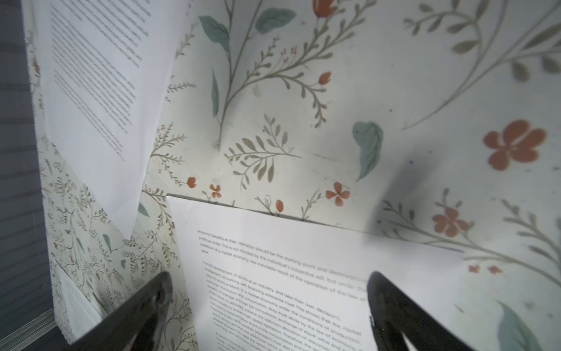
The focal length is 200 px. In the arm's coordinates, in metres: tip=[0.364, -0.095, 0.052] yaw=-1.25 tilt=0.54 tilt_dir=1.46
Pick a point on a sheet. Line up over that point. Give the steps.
Sheet: at (277, 274)
Going straight down, the gripper lands at: (299, 237)
Offset right in the image ≈ -0.016 m
Offset up in the image ≈ -0.035 m
Image right, in the arm's axes = (cos(yaw), sin(yaw)) = (cos(-1.25), sin(-1.25)) = (0.315, -0.949)
Image up, in the arm's axes = (-sin(yaw), cos(yaw)) = (0.949, 0.315)
Move = offset right × image right + offset up × image up = -0.016 × (0.315, -0.949) + (-0.035) × (0.949, 0.315) = (-0.038, 0.004) m
Goal = tip + move = (0.364, -0.095) + (-0.038, 0.004) = (0.326, -0.091) m
Length of the move = √((-0.038)² + 0.004²) = 0.038 m
Lined up before the move (within 0.02 m)? 0.038 ≥ 0.02, so no
